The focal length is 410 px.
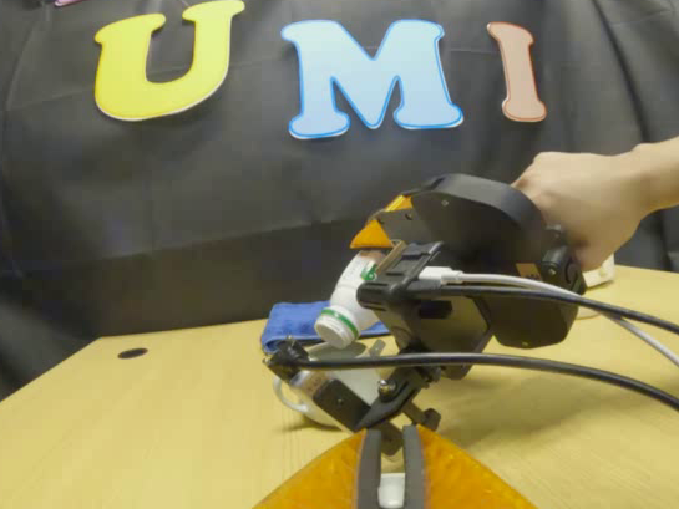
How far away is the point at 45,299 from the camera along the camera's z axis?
750 millimetres

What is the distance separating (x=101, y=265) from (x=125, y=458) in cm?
58.1

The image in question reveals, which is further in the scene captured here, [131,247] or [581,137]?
[581,137]

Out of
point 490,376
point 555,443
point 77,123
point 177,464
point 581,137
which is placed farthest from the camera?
point 581,137

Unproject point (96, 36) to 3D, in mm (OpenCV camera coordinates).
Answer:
(-612, -594, 694)

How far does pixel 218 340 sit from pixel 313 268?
0.251 m

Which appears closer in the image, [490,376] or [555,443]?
[555,443]

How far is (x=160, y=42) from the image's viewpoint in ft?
2.362

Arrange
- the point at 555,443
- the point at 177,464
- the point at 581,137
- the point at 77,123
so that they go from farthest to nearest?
the point at 581,137, the point at 77,123, the point at 177,464, the point at 555,443

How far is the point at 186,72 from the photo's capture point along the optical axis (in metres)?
0.734

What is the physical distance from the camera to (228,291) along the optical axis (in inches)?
31.44

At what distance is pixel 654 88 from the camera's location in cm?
67.6

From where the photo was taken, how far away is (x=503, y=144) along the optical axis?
32.80 inches

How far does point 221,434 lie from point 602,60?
3.975 ft

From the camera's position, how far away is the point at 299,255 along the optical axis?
0.801 meters

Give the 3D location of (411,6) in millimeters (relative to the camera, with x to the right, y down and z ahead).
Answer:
(153, -682, 777)

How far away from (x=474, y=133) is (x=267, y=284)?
585mm

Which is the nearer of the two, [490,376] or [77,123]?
[490,376]

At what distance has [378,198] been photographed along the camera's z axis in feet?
2.636

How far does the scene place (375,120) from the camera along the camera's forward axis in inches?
31.06

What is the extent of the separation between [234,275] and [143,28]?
0.700 m

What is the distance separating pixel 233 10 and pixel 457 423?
3.204 feet

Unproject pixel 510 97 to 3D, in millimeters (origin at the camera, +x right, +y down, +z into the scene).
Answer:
(402, -437, 831)
